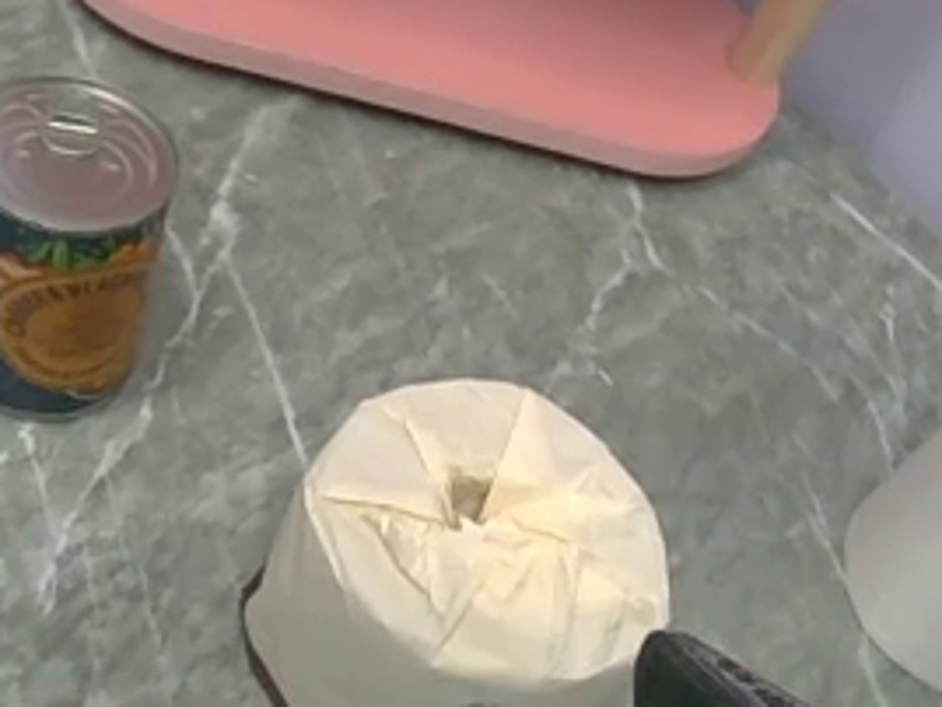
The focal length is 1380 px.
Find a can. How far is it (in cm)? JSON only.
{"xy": [68, 169], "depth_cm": 45.9}
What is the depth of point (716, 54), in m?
0.731
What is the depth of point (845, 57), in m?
0.795
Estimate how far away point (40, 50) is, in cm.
64.2
